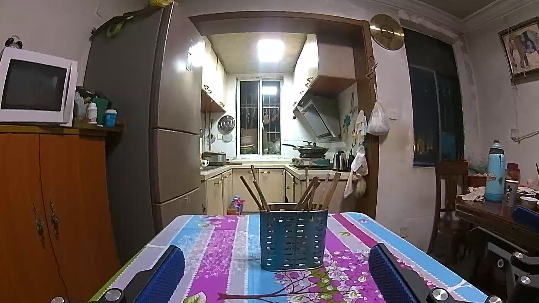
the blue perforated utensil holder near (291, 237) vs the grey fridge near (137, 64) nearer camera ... The blue perforated utensil holder
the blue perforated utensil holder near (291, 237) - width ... 14.1 centimeters
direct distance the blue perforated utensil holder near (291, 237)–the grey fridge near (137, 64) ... 109.8 centimeters
